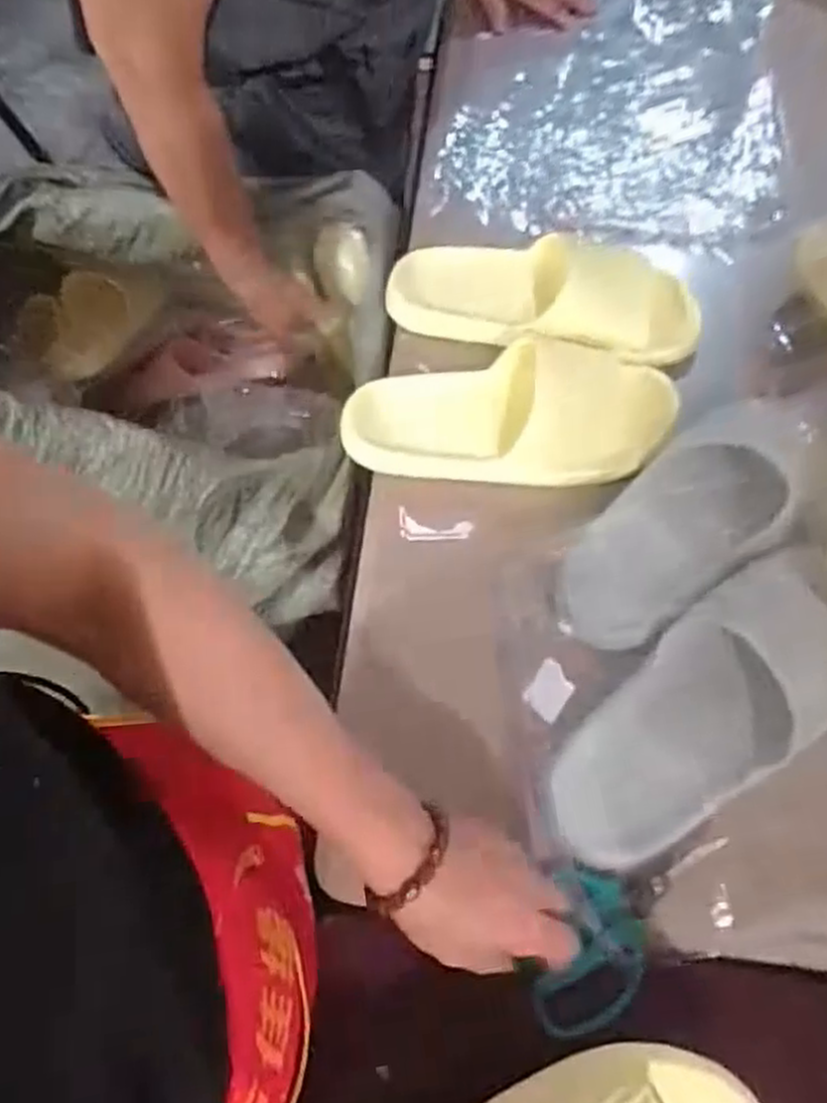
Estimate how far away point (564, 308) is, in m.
0.585
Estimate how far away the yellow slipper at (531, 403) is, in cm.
57.6
